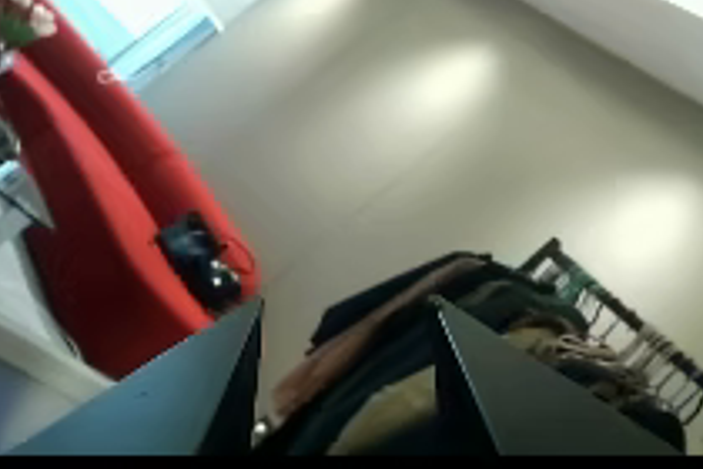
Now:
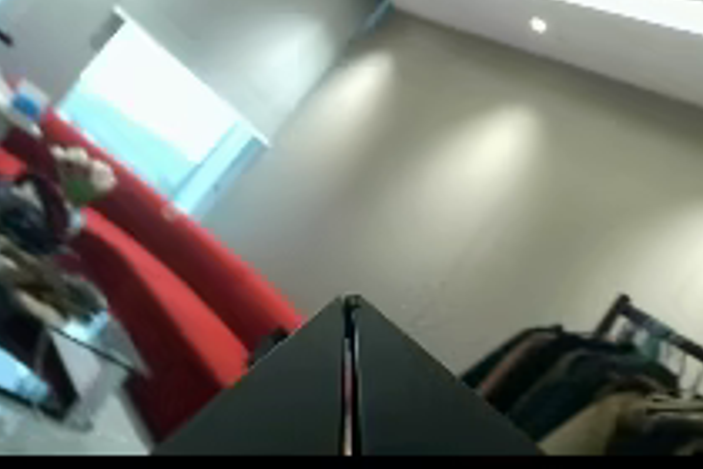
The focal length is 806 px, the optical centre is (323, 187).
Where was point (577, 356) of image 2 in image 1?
[500, 286]
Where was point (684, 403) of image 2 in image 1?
[592, 349]
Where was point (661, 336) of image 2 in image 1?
[583, 284]
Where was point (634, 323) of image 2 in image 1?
[560, 267]
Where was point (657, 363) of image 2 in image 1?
[574, 308]
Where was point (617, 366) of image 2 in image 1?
[536, 304]
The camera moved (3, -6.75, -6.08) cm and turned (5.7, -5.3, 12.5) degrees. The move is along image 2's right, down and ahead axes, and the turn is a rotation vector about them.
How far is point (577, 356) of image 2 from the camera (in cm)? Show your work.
Same point in image 1: (500, 286)
Lens distortion: small
Corrected for the turn = (500, 286) rotated by (-5.7, 5.3, -12.5) degrees = (610, 321)
Disparity in y = 321 - 356 = -35 px
Pixels from centre = 321 - 187 = 134 px
Depth = (focal length * move down - pixels from centre * move ahead) / disparity = (806 * (-6.75) - 134 * (-6.08)) / (-35) = (-5440.5 - (-814.72)) / (-35) = -4625.78 / (-35) = 132.2 cm
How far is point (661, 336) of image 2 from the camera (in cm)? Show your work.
Same point in image 1: (583, 284)
Lens distortion: small
Corrected for the turn = (583, 284) rotated by (-5.7, 5.3, -12.5) degrees = (697, 301)
Disparity in x = 697 - 661 = 36 px
Pixels from centre = 697 - 323 = 374 px
Depth = (focal length * move right - pixels from centre * move ahead) / disparity = (806 * 3 - 374 * (-6.08)) / 36 = (2418 - (-2273.92)) / 36 = 4691.92 / 36 = 130.3 cm
